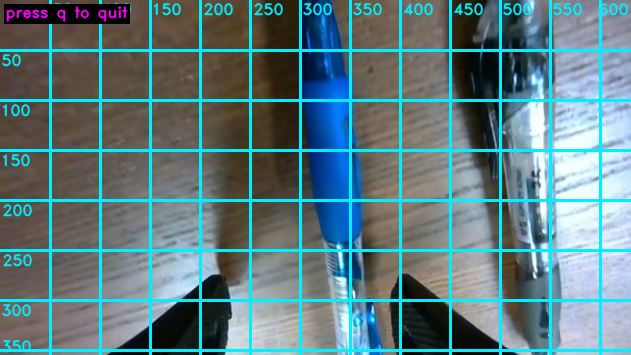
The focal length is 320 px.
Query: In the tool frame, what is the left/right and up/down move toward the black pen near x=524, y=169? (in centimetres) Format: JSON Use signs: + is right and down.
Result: {"right_cm": 5.2, "down_cm": -4.0}
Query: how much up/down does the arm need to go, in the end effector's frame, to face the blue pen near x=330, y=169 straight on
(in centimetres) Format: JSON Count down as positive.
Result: {"down_cm": -4.1}
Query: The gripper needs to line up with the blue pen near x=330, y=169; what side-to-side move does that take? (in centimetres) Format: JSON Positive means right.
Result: {"right_cm": 0.4}
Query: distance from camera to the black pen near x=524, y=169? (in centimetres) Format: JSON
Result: {"estimate_cm": 7.8}
